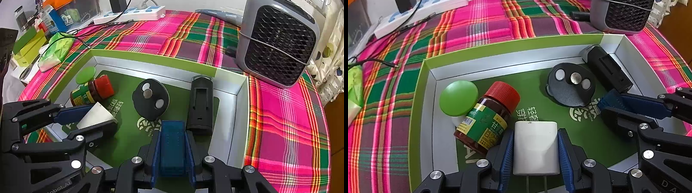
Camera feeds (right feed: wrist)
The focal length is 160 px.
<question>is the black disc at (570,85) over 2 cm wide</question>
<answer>Yes</answer>
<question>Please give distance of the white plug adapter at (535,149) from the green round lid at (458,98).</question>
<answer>They're about 6.8 cm apart.</answer>
